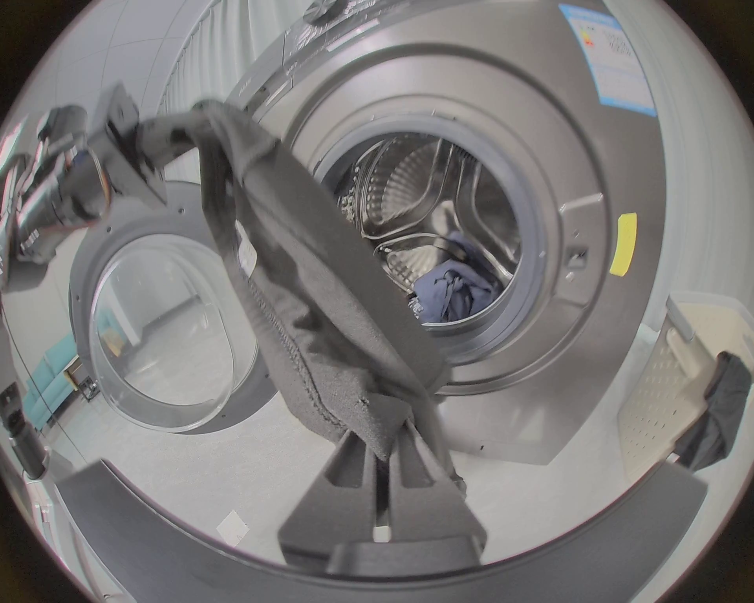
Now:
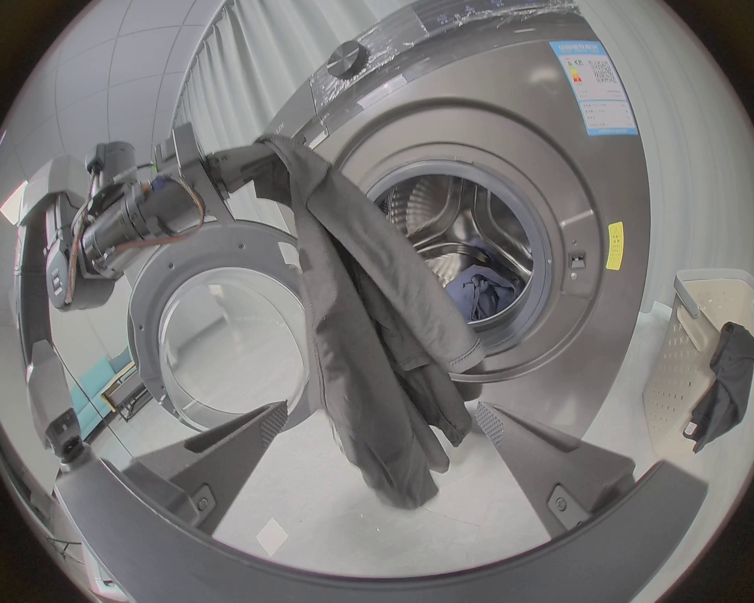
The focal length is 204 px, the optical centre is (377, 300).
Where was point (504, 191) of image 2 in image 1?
[495, 159]
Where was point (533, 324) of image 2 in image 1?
[512, 333]
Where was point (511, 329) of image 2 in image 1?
[485, 336]
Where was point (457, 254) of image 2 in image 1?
[434, 248]
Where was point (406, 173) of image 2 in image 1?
[377, 128]
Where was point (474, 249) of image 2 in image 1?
[453, 244]
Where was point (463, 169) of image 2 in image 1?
[447, 127]
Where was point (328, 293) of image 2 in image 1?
moved
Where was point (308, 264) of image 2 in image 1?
moved
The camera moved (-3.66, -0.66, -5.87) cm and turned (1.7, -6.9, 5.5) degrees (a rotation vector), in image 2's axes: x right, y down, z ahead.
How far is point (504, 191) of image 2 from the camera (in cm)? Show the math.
Match in image 1: (495, 159)
Lens distortion: too large to triangulate
Depth by eye ≈ 19.1 cm
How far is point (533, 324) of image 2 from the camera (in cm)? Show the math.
Match in image 1: (512, 333)
Lens distortion: too large to triangulate
Depth by eye ≈ 24.9 cm
